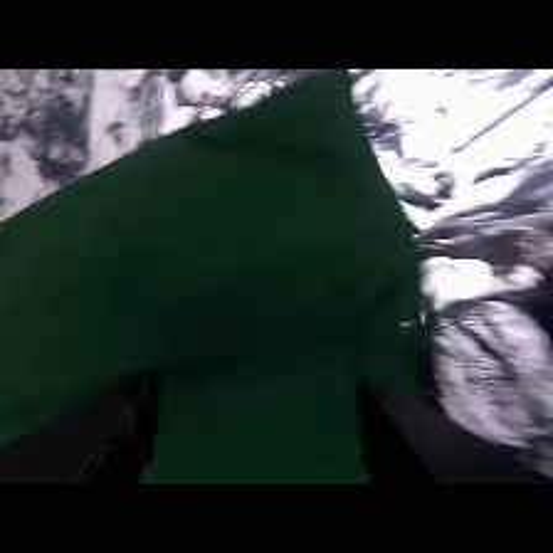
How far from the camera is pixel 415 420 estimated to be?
12.6cm

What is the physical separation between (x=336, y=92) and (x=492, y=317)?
138 millimetres

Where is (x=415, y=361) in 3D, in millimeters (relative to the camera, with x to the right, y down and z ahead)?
(94, 30, 306)

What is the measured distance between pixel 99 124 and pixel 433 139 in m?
0.202

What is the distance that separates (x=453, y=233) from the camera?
281mm

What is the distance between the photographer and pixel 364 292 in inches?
11.90

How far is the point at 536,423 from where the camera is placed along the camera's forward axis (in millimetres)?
287

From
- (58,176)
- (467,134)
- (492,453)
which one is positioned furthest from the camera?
(58,176)

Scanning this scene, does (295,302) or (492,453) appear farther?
(295,302)

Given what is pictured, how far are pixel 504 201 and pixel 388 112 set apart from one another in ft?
0.230

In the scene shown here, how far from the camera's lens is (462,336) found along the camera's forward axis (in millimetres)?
292

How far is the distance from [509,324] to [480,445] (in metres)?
0.190

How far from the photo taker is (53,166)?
0.380 meters

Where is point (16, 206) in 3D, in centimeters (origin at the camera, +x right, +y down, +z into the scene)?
(-16.0, -7.1, 40.4)

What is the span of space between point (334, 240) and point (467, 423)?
0.121m

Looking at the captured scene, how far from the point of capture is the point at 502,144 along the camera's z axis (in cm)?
26.2

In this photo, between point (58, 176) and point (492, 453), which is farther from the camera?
point (58, 176)

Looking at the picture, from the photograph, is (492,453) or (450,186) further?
(450,186)

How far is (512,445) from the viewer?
0.295 m

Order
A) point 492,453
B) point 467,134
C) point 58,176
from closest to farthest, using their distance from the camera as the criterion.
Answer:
point 492,453 → point 467,134 → point 58,176

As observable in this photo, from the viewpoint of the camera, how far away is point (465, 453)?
110 millimetres

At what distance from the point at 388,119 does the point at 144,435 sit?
207mm

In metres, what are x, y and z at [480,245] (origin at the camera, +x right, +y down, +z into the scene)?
(0.117, -0.030, 0.277)
